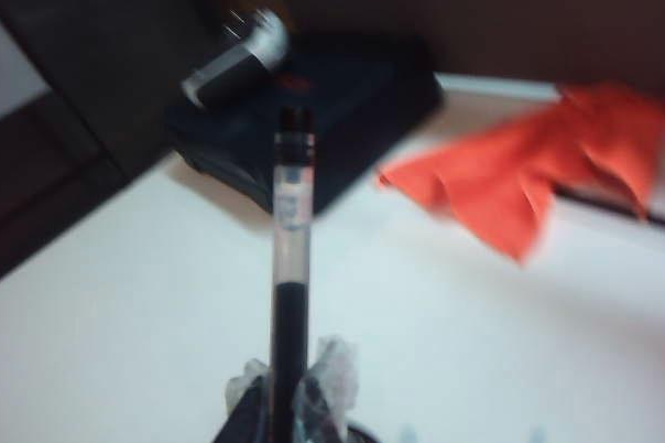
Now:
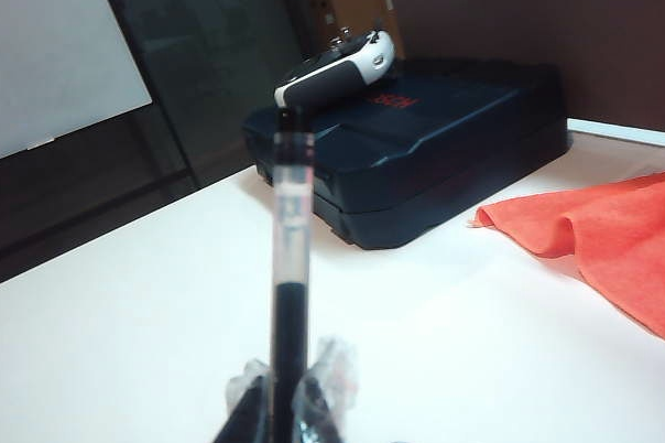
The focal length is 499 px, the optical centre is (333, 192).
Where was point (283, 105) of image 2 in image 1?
[198, 102]
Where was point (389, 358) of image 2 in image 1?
[324, 309]
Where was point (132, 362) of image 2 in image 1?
[114, 355]
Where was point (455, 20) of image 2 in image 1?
[337, 1]
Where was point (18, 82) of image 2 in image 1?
out of view
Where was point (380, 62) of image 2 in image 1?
[279, 53]
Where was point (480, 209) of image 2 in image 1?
[381, 174]
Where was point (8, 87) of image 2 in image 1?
out of view
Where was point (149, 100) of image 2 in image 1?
[49, 91]
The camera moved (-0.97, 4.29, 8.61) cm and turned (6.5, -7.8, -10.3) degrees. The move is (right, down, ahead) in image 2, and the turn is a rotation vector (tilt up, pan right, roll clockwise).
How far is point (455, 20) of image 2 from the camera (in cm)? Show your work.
In image 1: (337, 1)
Lens distortion: small
Corrected for the turn = (337, 1) rotated by (-6.5, 7.8, 10.3) degrees = (432, 71)
Parallax in y = 71 - 20 = 51 px
Pixels from centre = 71 - 192 = -121 px
Depth = (focal length × move down - pixels from centre × move ahead) / parallax = (499 × 4.29 - (-121) × 8.61) / 51 = (2140.71 - (-1041.81)) / 51 = 3182.52 / 51 = 62.4 cm
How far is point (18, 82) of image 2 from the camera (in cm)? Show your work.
In image 1: out of view, so can't triangulate
Estimated depth ≈ 205.0 cm
